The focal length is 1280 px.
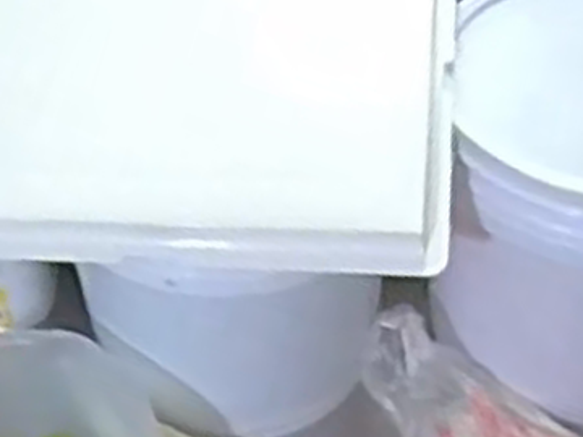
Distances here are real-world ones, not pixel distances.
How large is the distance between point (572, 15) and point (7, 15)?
0.32 meters

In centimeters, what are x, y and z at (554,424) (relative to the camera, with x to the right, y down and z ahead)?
(15.3, 12.0, 75.7)

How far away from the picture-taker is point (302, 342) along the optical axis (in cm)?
74.7

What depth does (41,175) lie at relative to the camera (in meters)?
0.66

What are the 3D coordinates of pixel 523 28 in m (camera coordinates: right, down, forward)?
(0.127, -0.104, 0.713)

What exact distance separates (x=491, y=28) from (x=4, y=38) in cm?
27.1

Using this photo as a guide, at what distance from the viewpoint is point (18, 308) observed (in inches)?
31.82

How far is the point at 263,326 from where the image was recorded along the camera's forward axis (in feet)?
2.43

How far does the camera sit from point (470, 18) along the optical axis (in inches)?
28.04

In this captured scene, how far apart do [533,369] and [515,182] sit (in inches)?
5.65

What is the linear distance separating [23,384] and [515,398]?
285mm

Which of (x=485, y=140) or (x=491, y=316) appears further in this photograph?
(x=491, y=316)

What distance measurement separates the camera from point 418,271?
0.59m

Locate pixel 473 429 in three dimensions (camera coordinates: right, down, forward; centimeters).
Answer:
(10.2, 11.8, 72.3)

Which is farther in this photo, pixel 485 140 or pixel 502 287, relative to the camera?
pixel 502 287

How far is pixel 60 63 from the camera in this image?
2.327 feet

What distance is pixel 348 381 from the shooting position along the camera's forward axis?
0.77 metres

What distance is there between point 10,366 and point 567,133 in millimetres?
327

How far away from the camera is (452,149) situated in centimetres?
64.7

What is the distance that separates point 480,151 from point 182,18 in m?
0.19
